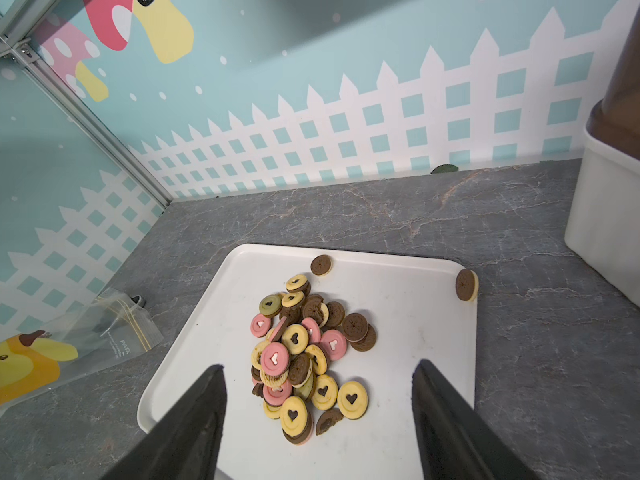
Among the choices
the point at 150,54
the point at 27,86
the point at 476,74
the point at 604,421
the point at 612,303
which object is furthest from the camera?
the point at 27,86

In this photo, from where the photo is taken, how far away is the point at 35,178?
1.832 ft

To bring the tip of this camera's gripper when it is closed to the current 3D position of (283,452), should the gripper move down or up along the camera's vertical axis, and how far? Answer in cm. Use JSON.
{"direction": "down", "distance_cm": 14.9}

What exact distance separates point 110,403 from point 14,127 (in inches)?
21.84

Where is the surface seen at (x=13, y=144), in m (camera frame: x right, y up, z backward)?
(-0.625, 0.181, -0.528)

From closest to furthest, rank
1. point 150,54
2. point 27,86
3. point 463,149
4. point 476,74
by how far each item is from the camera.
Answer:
point 476,74 → point 463,149 → point 150,54 → point 27,86

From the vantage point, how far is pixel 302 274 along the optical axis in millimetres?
401

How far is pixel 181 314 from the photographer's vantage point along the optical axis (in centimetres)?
45.2

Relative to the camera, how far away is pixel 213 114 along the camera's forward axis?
539 millimetres

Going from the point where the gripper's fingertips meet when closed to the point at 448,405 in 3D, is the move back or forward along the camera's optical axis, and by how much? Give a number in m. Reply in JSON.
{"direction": "back", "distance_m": 0.022}

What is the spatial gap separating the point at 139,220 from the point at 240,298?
521 mm

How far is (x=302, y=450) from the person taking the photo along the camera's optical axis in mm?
267

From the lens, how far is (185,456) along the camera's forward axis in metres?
0.07

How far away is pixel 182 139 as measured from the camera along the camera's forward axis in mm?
613

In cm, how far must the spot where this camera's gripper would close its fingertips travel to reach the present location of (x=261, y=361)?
21.9

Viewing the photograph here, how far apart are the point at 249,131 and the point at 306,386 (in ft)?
1.50

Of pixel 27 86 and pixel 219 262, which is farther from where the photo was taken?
pixel 27 86

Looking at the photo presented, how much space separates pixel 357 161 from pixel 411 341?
13.24 inches

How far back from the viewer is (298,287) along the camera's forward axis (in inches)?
14.36

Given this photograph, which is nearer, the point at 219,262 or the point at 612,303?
the point at 612,303

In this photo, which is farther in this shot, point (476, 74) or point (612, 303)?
point (476, 74)

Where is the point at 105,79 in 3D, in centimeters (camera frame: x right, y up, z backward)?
(-45.3, 31.6, -54.7)

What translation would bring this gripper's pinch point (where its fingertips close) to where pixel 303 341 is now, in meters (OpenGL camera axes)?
(-0.018, -0.057, -0.206)

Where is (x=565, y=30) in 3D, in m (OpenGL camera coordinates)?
(0.283, 0.225, -0.308)

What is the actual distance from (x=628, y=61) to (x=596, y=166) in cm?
6.7

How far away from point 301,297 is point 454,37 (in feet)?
1.22

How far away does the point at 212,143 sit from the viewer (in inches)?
23.55
